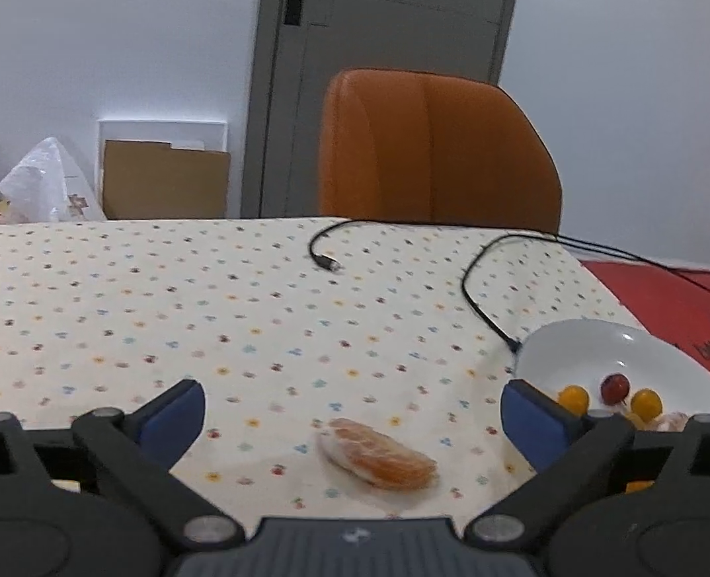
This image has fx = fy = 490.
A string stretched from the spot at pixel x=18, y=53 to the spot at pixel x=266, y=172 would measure 0.98 meters.
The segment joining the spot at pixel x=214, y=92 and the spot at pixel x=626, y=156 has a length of 1.24 meters.
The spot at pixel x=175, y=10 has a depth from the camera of 1.28 meters.
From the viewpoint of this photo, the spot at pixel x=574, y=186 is 1.25 meters away.
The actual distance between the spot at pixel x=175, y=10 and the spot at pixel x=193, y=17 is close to 0.06 meters.
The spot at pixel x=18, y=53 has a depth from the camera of 1.20 meters.
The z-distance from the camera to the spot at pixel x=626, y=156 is 1.04 meters.
